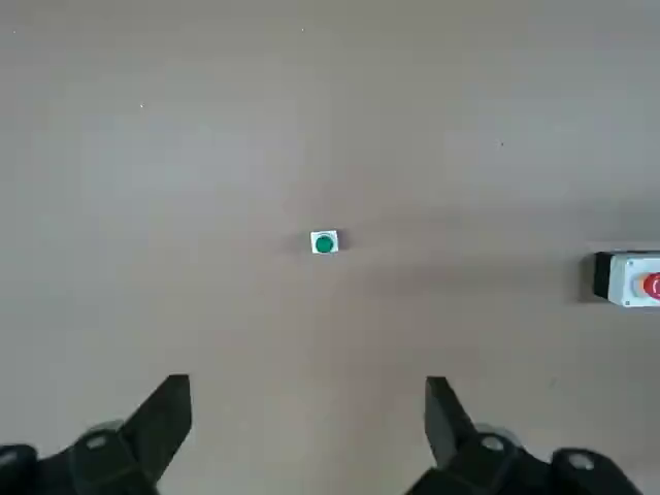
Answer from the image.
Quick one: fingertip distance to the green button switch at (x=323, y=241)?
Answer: I estimate 40.8 cm.
